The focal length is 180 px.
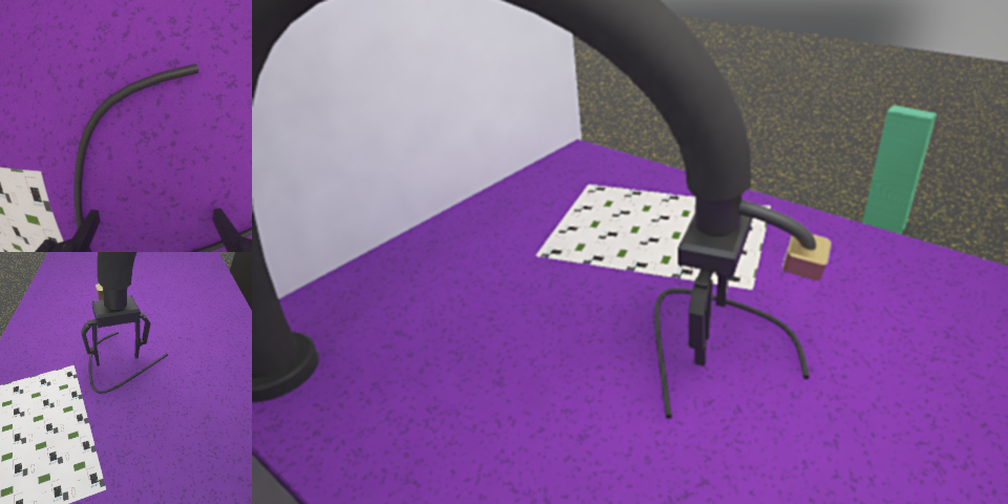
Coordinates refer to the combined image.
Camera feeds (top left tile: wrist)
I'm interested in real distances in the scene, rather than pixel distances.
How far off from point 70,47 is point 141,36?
0.186ft

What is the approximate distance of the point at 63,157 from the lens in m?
0.146

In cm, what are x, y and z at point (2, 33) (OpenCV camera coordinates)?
(-13.5, -9.3, 14.8)

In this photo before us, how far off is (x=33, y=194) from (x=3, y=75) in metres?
0.118

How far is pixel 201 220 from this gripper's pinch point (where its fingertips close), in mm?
40

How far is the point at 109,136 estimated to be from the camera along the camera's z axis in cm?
13.4

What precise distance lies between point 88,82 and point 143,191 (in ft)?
0.303

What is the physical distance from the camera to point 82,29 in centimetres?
12.8

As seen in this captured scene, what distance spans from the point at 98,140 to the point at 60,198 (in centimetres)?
7.2

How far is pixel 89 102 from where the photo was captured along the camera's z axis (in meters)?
0.134

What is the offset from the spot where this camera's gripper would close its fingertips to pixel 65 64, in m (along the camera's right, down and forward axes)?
(-0.070, -0.117, 0.010)

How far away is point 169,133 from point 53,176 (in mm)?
107

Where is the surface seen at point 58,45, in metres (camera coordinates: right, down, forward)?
(-0.057, -0.065, 0.134)

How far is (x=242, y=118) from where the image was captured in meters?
0.111

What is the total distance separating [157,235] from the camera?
0.454 ft

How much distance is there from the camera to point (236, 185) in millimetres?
118

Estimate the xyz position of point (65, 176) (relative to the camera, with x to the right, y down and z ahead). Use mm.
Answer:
(-53, 42, 148)

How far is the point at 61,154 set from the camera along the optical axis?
0.478 feet

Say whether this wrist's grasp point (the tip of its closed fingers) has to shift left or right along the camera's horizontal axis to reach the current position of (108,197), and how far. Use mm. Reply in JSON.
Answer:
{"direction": "left", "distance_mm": 36}

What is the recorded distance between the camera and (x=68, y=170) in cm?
14.7
